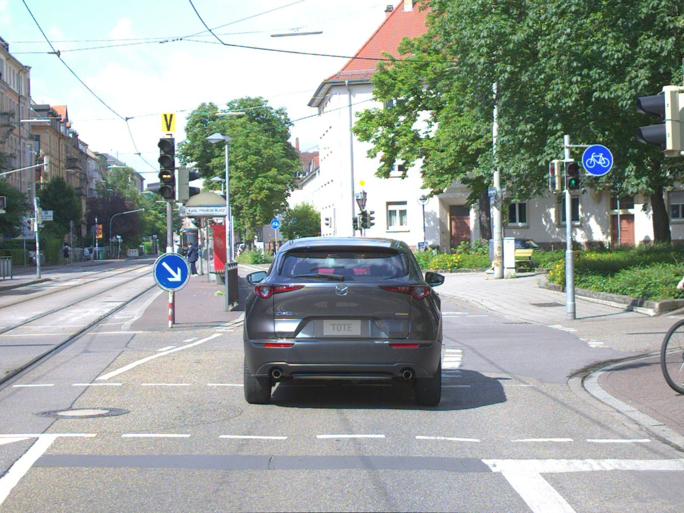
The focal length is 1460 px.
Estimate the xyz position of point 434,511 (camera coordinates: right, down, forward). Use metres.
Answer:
(0.51, 1.41, 8.15)

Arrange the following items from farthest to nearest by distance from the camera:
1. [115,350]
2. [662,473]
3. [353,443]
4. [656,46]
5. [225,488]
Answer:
1. [656,46]
2. [115,350]
3. [353,443]
4. [662,473]
5. [225,488]

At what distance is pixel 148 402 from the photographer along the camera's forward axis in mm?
13334

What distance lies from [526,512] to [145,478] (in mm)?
2459

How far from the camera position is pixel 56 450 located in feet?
34.0

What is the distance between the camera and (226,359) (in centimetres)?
1836

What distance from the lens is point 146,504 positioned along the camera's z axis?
831 centimetres

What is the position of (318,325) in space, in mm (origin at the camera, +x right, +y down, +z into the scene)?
(-196, 576, 12263)

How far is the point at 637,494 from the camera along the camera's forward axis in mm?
8827

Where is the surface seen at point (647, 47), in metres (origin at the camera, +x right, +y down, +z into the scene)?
(6.43, -4.39, 30.88)

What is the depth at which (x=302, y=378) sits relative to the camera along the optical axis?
12372 mm

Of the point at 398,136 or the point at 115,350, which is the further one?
the point at 398,136

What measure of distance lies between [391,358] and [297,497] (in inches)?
151

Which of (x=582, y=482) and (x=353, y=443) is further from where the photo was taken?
(x=353, y=443)

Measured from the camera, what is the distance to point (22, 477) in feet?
30.1

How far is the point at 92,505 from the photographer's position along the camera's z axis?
8216 millimetres

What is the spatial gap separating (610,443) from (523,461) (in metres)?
1.28

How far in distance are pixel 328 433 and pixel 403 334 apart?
1.32m

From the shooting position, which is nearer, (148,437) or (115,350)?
(148,437)

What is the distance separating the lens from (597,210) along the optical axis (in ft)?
249

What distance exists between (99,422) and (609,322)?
14.9 m

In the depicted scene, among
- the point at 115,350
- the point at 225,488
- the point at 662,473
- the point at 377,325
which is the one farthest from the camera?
the point at 115,350

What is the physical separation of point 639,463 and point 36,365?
9448 millimetres
